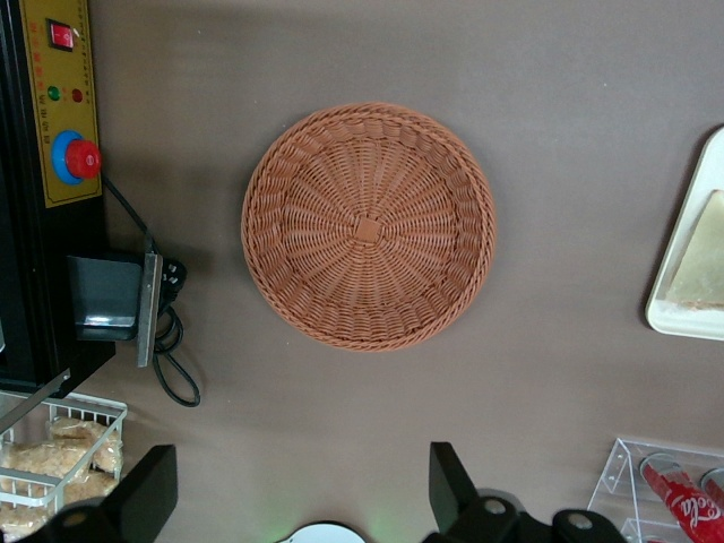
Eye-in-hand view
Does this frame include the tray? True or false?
True
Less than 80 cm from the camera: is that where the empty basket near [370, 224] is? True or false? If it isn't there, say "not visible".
True
